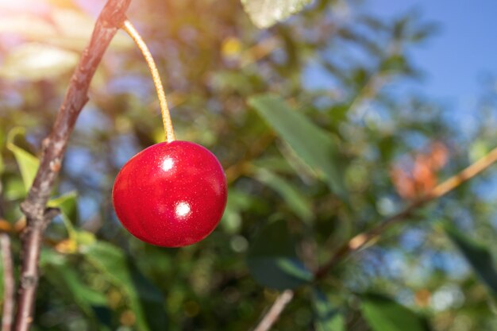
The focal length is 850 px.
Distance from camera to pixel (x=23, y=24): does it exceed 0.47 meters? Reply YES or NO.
NO
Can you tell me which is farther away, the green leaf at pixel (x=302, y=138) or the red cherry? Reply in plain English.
The green leaf, I'd say.
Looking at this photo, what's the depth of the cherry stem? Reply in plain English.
Close to 0.136 meters.
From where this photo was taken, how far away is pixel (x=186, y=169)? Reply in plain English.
It's 0.142 meters away.
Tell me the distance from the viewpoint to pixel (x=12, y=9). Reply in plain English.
Estimated at 0.259 meters.
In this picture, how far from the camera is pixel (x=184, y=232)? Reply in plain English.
Somewhere near 0.141 meters.
